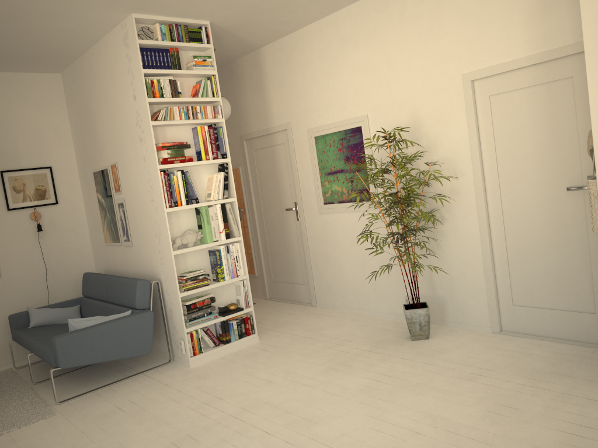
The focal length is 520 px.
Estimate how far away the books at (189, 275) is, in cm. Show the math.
Opposite edges: (177, 278), (204, 271)
Actual size ≈ 23.8 cm
Apparent size = √((204 - 177)² + (278 - 271)²) = 28 px
Depth = focal length × actual size / apparent size = 520 × 23.8 / 28 = 442.0 cm
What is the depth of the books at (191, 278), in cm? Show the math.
Opposite edges: (178, 280), (207, 275)
Actual size ≈ 24.8 cm
Apparent size = √((207 - 178)² + (280 - 275)²) = 29 px
Depth = focal length × actual size / apparent size = 520 × 24.8 / 29 = 444.7 cm
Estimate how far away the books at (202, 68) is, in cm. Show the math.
Opposite edges: (186, 68), (214, 68)
Actual size ≈ 25.2 cm
Apparent size = 214 - 186 = 28 px
Depth = focal length × actual size / apparent size = 520 × 25.2 / 28 = 468.0 cm
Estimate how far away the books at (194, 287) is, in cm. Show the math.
Opposite edges: (179, 288), (209, 282)
Actual size ≈ 27.0 cm
Apparent size = √((209 - 179)² + (288 - 282)²) = 31 px
Depth = focal length × actual size / apparent size = 520 × 27.0 / 31 = 452.9 cm
